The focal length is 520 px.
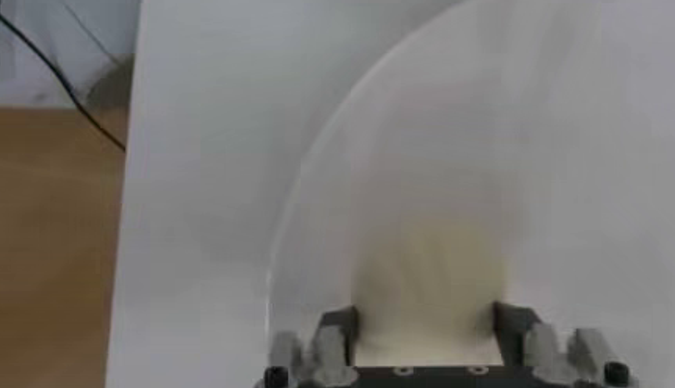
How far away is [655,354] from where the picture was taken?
0.812 feet

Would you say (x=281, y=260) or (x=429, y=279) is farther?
(x=429, y=279)

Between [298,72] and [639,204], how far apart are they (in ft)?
0.591

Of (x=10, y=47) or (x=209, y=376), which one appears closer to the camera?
(x=209, y=376)

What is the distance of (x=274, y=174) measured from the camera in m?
0.244

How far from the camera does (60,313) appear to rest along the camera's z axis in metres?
1.036

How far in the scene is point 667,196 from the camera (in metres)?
0.242

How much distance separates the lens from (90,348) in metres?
1.042

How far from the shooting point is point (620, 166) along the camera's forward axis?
0.791ft

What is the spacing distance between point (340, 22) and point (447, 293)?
0.461 ft

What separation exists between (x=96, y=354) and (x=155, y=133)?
945 mm

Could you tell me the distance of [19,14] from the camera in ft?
2.389

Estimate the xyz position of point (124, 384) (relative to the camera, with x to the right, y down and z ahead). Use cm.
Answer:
(-9.6, 8.7, 24.8)

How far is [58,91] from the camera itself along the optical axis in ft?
2.532

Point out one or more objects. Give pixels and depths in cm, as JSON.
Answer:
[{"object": "bun", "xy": [429, 279], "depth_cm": 25.6}]

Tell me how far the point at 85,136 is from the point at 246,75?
87.3cm

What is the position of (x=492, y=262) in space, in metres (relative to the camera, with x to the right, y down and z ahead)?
(0.075, 0.033, 0.241)
